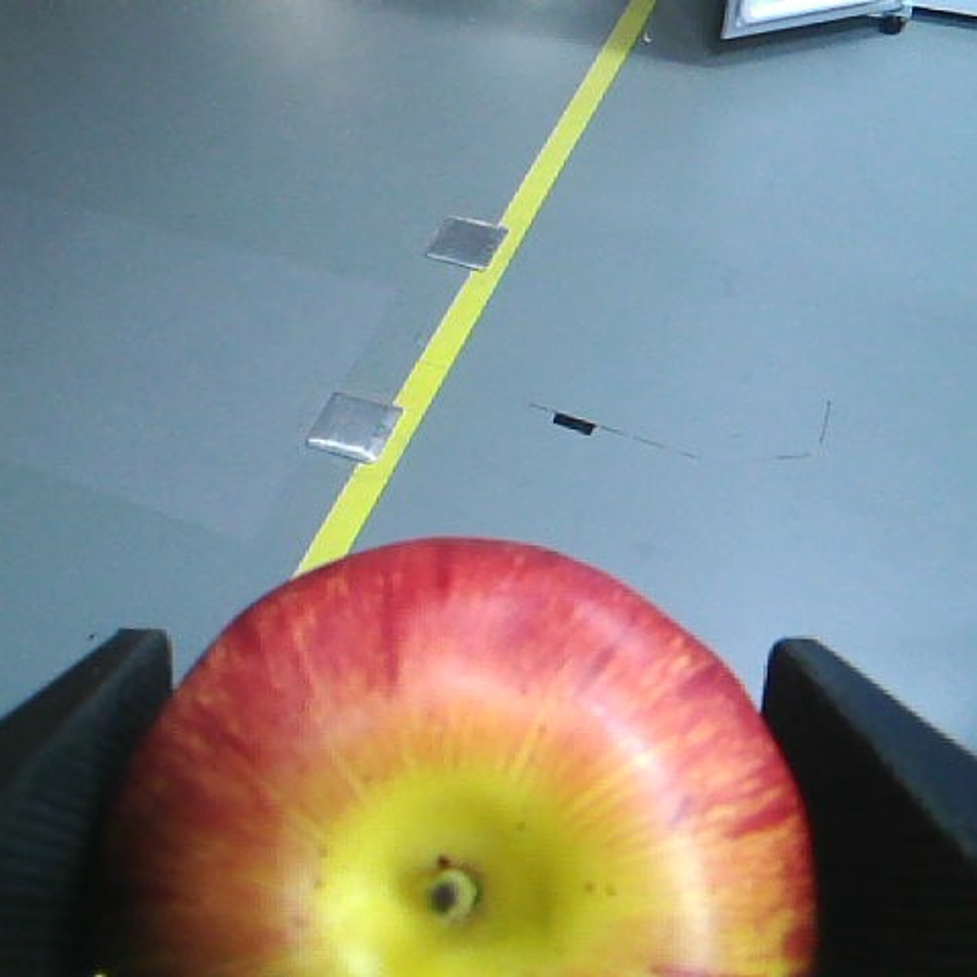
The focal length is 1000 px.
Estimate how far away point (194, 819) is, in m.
0.096
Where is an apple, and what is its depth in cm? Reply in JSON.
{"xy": [450, 758], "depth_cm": 9.7}
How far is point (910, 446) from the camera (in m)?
1.436
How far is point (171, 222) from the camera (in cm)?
183.9
